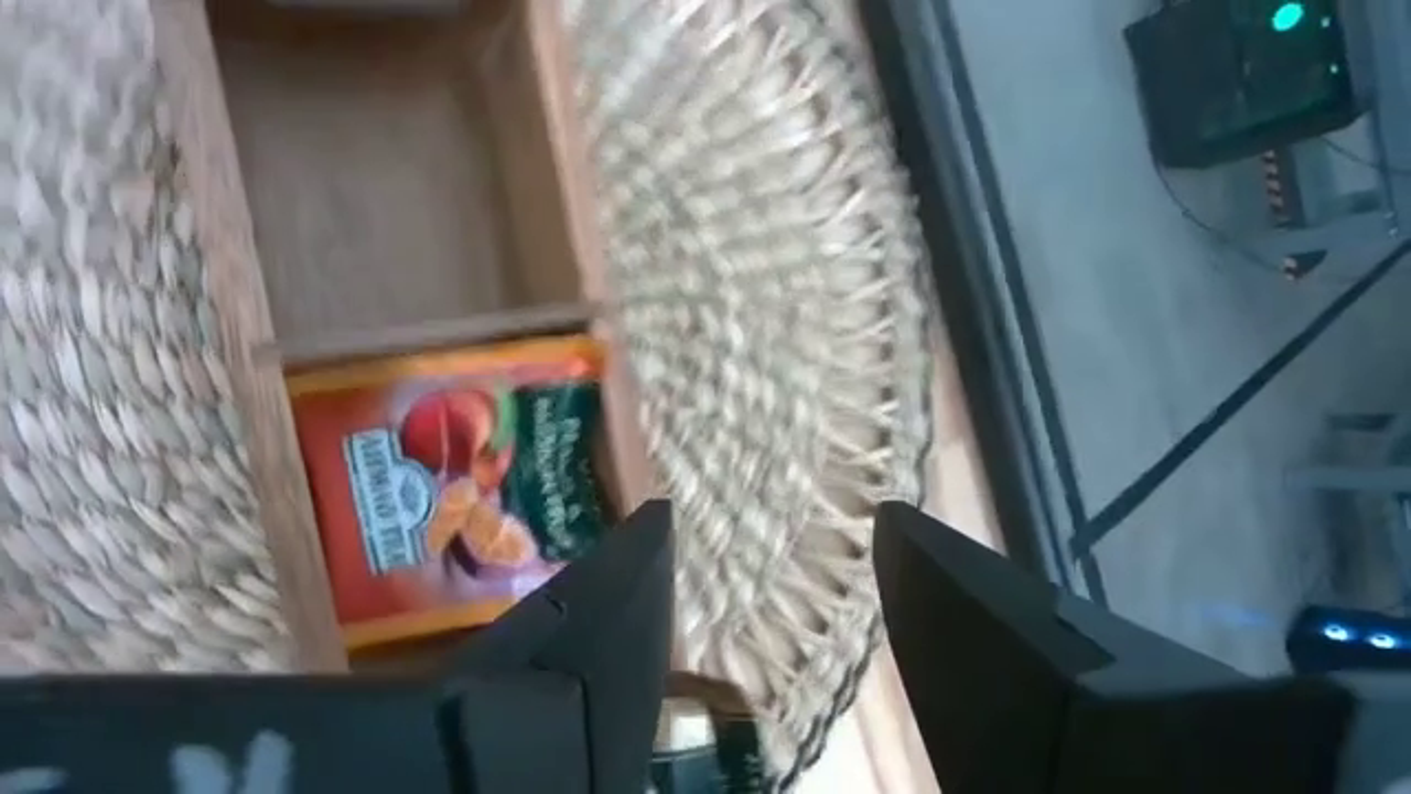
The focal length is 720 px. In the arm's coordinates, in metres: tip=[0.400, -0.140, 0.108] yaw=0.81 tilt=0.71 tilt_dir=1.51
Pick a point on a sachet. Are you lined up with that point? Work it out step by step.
Sachet: pixel (453, 497)
Spot straight below the gripper: (597, 498)
Gap right in the picture ~ -0.032 m
Gap up in the picture ~ 0.001 m
Picture right, in the arm's axes = (cos(yaw), sin(yaw)) = (cos(0.81), sin(0.81)) = (0.689, 0.724)
Picture up, in the arm's axes = (-sin(yaw), cos(yaw)) = (-0.724, 0.689)
Move = gap right * picture right + gap up * picture up = -0.032 * (0.689, 0.724) + 0.001 * (-0.724, 0.689) = (-0.023, -0.022) m
Goal = tip + move = (0.400, -0.140) + (-0.023, -0.022) = (0.377, -0.162) m
Length of the move = sqrt((-0.023)**2 + (-0.022)**2) = 0.032 m
Lined up (within 0.02 m)? 0.032 >= 0.02, so no
